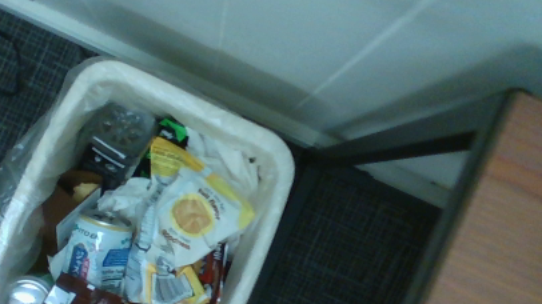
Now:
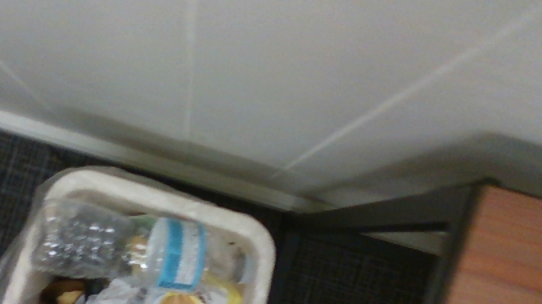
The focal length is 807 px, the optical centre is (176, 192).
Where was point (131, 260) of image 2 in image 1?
[151, 160]
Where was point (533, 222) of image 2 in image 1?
out of view
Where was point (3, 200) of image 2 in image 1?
[30, 92]
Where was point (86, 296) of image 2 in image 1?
[102, 190]
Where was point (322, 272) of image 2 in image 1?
[333, 209]
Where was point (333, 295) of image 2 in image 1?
[340, 232]
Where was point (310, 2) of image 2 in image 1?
out of view
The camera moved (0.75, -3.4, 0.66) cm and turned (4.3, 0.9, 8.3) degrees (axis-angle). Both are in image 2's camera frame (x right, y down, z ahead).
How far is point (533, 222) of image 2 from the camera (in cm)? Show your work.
In image 1: out of view, so can't triangulate
Depth by eye ~ 35.9 cm
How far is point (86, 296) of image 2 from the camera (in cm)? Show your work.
In image 1: (102, 190)
Lens distortion: small
Corrected for the turn = (102, 190) rotated by (-4.3, -0.9, -8.3) degrees = (94, 262)
Disparity in y = 262 - 296 = -34 px
Pixels from centre = 262 - 192 = 70 px
Depth = (focal length * move down - pixels from centre * move ahead) / disparity = (807 * (-3.4) - 70 * 0.66) / (-34) = (-2743.8 - 46.2) / (-34) = -2790 / (-34) = 82.1 cm
